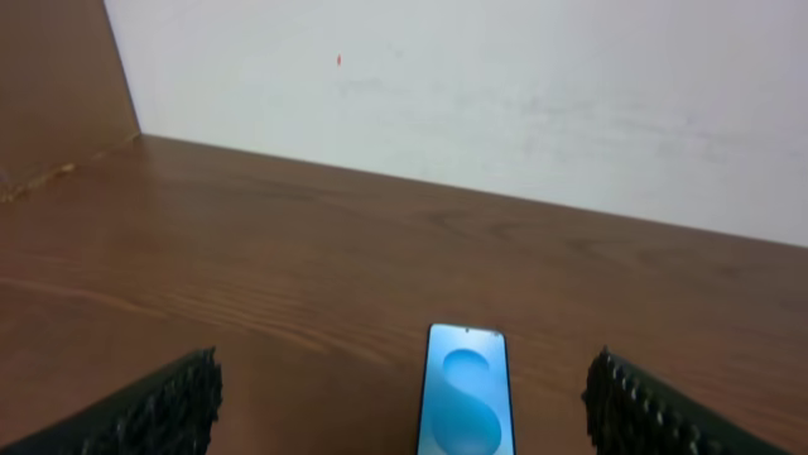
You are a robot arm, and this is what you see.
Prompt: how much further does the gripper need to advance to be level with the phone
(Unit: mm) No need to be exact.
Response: 155 millimetres

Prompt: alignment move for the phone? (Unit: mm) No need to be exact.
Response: 49 millimetres to the right, 206 millimetres down

